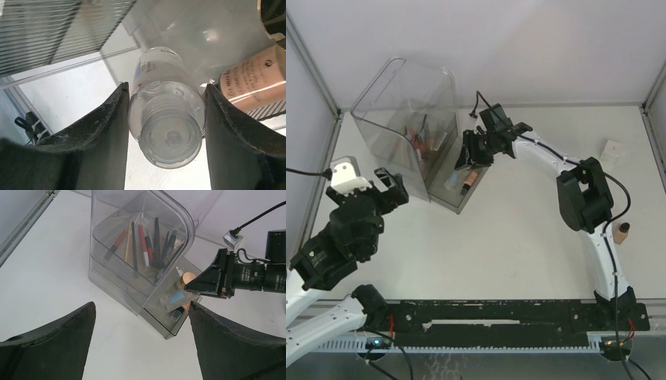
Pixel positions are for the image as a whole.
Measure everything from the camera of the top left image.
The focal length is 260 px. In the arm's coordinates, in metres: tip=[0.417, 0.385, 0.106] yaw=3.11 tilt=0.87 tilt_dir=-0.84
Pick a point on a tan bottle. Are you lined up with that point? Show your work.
Tan bottle: at (260, 80)
Spot straight below the gripper: (169, 87)
Offset right in the picture ≈ 0.034 m
Offset up in the picture ≈ -0.004 m
Picture right, in the arm's axes = (cos(yaw), sin(yaw)) = (cos(3.11), sin(3.11)) = (-1.000, 0.032)
Picture up, in the arm's axes = (-sin(yaw), cos(yaw)) = (-0.032, -1.000)
Move = offset right × picture right + offset up × picture up = 0.034 × (-1.000, 0.032) + (-0.004) × (-0.032, -1.000) = (-0.034, 0.005) m
Goal = tip + move = (0.417, 0.385) + (-0.034, 0.005) = (0.383, 0.390) m
Length of the move = √((-0.034)² + 0.005²) = 0.034 m
Lined up (within 0.02 m)? 0.034 ≥ 0.02, so no
